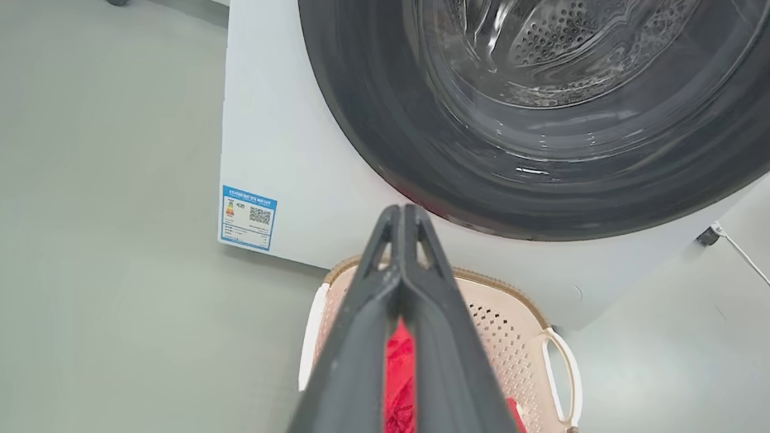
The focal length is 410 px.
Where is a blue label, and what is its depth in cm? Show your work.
Position in the image: (249, 216)
Opposite edges: (220, 215), (273, 223)
Span in pixels = √((273 - 220)² + (223 - 215)²) = 54 px
Actual span ≈ 7.4 cm
Distance from the camera = focal length × actual span / span in pixels = 410 × 7.4 / 54 = 56.2 cm
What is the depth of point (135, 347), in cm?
46.2
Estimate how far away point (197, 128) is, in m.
0.733
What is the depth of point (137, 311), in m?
0.489
